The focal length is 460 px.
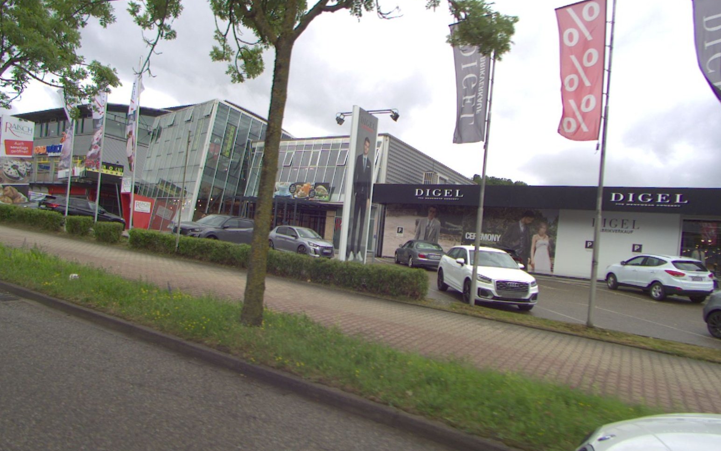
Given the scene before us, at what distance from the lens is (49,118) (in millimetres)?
53234

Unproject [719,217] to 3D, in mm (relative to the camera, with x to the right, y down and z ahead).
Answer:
(15660, -303, 20664)

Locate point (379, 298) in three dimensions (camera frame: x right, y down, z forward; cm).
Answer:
(46, 177, 1162)

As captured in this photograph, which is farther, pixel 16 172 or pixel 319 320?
pixel 16 172

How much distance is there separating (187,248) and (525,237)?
56.1ft

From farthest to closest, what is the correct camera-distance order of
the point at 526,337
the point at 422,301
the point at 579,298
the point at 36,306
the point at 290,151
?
the point at 290,151, the point at 579,298, the point at 422,301, the point at 526,337, the point at 36,306

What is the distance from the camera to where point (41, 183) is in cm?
4943

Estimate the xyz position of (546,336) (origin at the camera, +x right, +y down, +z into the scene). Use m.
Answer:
(3.63, 2.09, 9.01)

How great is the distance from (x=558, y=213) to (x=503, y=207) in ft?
9.20

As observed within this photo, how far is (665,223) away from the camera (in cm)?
2151

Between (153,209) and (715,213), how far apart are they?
37836mm

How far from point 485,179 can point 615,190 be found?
43.3 feet

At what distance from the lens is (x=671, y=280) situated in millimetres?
17375

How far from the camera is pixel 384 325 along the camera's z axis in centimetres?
822

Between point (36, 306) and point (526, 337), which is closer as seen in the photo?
point (36, 306)

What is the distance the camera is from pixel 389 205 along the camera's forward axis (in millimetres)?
28912

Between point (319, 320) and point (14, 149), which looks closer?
point (319, 320)

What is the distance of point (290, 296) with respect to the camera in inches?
410

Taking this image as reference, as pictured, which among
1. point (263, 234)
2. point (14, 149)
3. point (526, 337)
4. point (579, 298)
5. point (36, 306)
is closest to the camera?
point (263, 234)

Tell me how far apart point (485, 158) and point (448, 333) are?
463 cm

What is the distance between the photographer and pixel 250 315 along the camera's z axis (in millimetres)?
6196

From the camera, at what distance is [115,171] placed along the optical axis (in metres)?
41.0

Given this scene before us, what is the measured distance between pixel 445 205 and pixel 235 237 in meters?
13.2
